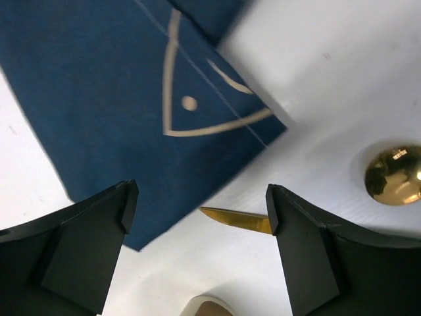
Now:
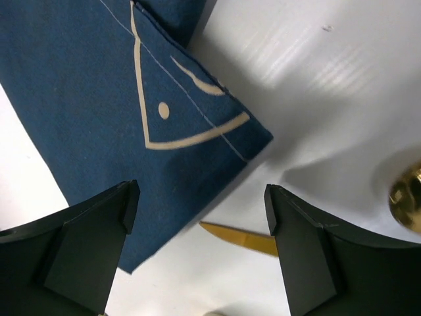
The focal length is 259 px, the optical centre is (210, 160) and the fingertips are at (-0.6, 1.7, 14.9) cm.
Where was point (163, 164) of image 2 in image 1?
[182, 149]
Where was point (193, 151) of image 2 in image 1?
[215, 137]
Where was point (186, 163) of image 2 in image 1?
[208, 147]
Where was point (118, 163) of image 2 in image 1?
[132, 149]
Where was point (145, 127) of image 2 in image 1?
[166, 116]
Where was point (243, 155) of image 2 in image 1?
[263, 141]
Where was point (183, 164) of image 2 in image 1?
[205, 149]
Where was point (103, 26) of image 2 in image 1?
[136, 25]
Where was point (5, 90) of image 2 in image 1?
[5, 71]
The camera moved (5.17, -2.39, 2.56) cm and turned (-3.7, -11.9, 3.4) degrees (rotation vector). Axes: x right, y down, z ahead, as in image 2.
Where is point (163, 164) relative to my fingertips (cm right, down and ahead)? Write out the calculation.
Same point in image 1: (182, 149)
Lens distortion: small
Corrected for the turn = (182, 149) rotated by (3.7, 11.9, -3.4) degrees = (235, 132)
Shift in x = 235 - 163 = 72 px
Pixels from centre = 235 - 210 = 25 px
Depth = (focal length · move right - pixels from centre · move ahead) / shift = (259 · 5.17 - 25 · 2.56) / 72 = (1339.03 - 64) / 72 = 1275.03 / 72 = 17.7 cm
Right of the camera = (x - centre x) · depth / focal length = (163 - 210) · 17.7 / 259 = -3.2 cm
Down from the camera = (y - centre y) · depth / focal length = (164 - 160) · 17.7 / 259 = 0.3 cm
From the fingertips = (right, down, depth) - fingertips = (-3.2, 0.3, 17.7) - (-0.6, 1.7, 14.9) = (-2.6, -1.4, 2.8) cm
Between the fingers? no
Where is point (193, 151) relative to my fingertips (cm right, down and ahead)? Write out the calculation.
Same point in image 1: (215, 137)
Lens distortion: small
Corrected for the turn = (215, 137) rotated by (3.7, 11.9, -3.4) degrees = (268, 117)
Shift in x = 268 - 193 = 75 px
Pixels from centre = 268 - 210 = 58 px
Depth = (focal length · move right - pixels from centre · move ahead) / shift = (259 · 5.17 - 58 · 2.56) / 75 = (1339.03 - 148.48) / 75 = 1190.55 / 75 = 15.9 cm
Right of the camera = (x - centre x) · depth / focal length = (193 - 210) · 15.9 / 259 = -1.0 cm
Down from the camera = (y - centre y) · depth / focal length = (151 - 160) · 15.9 / 259 = -0.6 cm
From the fingertips = (right, down, depth) - fingertips = (-1.0, -0.6, 15.9) - (-0.6, 1.7, 14.9) = (-0.4, -2.3, 1.0) cm
Between the fingers? no
